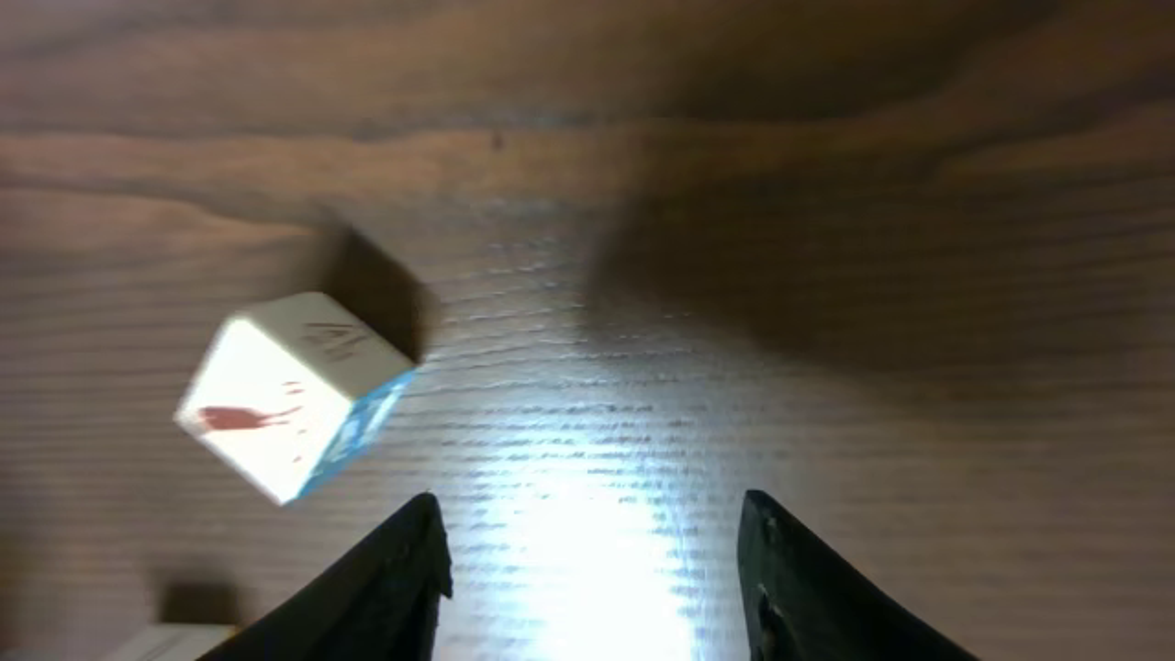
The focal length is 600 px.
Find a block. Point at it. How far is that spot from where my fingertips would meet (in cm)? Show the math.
Where the fingertips would meet: pixel (580, 546), depth: about 9.5 cm
Block: pixel (300, 379), depth: about 11.7 cm
Forward = object depth - fingertip depth = 11.7 - 9.5 = 2.2 cm
Right of the fingertips: about -5.5 cm
Down from the fingertips: about -2.5 cm
Distance = sqrt(forward^2 + right^2 + down^2) = sqrt(2.2^2 + (-5.5)^2 + (-2.5)^2) = 6.4 cm
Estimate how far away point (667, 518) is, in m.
0.139
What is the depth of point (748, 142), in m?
0.121
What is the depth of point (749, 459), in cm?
13.3
